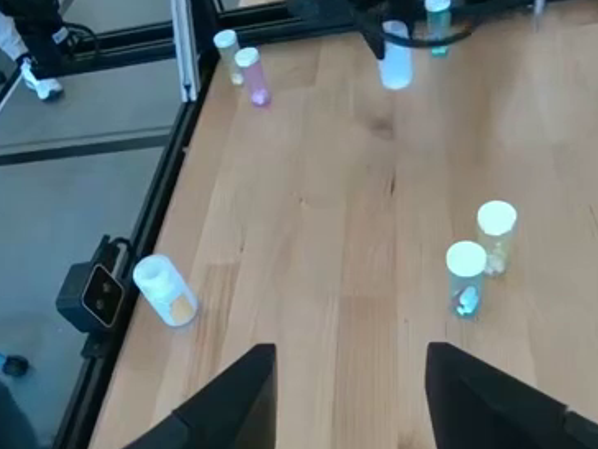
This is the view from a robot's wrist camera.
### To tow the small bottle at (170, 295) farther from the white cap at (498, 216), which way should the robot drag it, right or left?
left

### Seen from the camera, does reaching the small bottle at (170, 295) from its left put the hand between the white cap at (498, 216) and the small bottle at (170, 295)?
no

